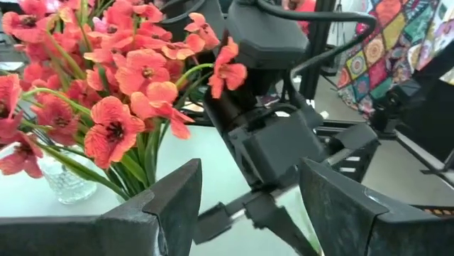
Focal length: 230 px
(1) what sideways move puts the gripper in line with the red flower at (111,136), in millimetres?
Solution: 75 mm left.
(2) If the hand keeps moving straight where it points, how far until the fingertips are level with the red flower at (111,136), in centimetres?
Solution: Around 1.9 cm.
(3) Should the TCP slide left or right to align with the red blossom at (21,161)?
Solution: Left.
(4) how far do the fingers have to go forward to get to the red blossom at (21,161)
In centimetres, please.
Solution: Around 2.6 cm.
